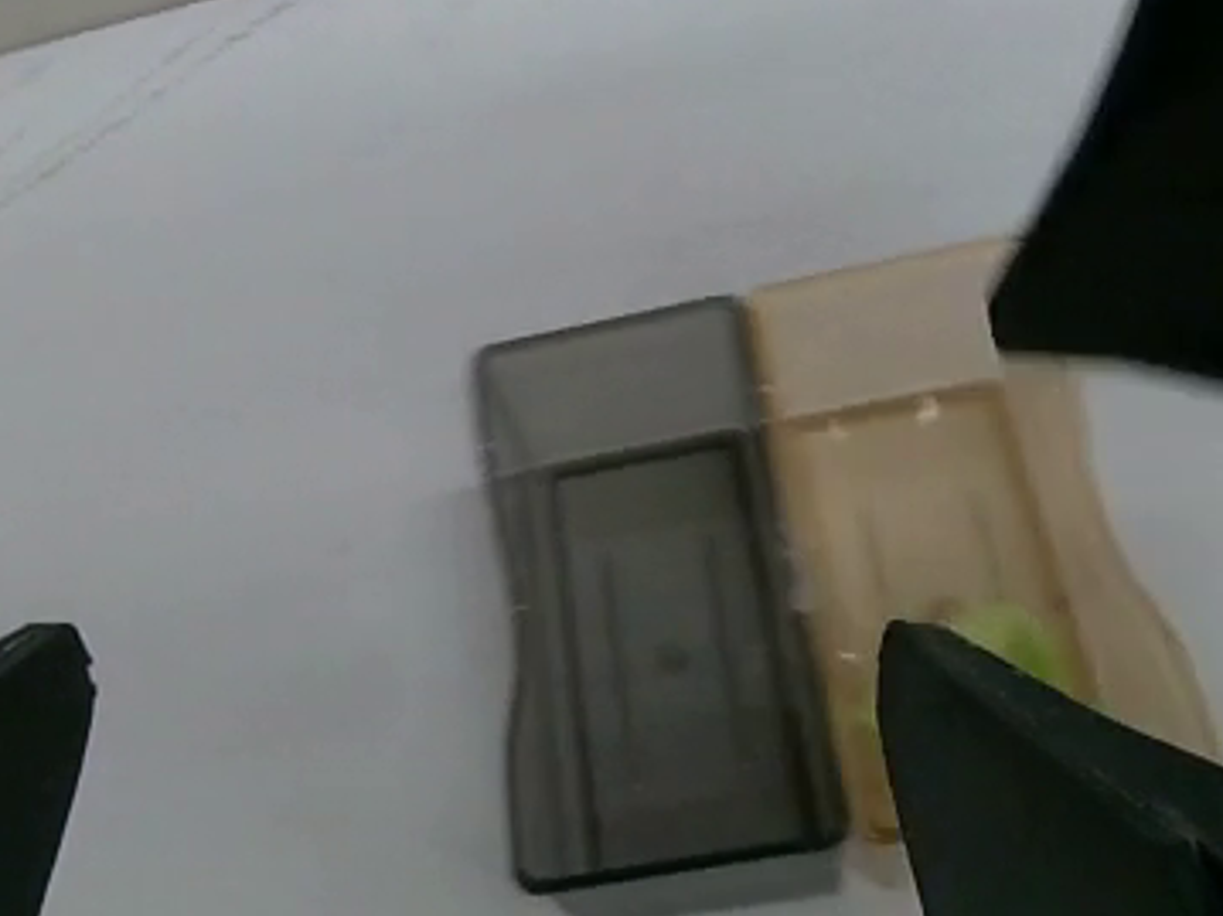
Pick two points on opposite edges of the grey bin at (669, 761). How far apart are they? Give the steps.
Actual size ≈ 16.4 cm
Edges: (578, 333), (693, 907)
Size in the image = √((693 − 578)² + (907 − 333)²) = 585 px
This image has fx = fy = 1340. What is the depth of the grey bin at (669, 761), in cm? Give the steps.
Distance = focal length × actual size ÷ size in the image = 1340 × 16.4 ÷ 585 = 37.6 cm
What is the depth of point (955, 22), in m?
0.493
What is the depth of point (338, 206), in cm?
52.2
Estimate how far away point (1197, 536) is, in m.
0.379
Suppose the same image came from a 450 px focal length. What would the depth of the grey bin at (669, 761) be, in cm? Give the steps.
Distance = focal length × actual size ÷ size in the image = 450 × 16.4 ÷ 585 = 12.6 cm
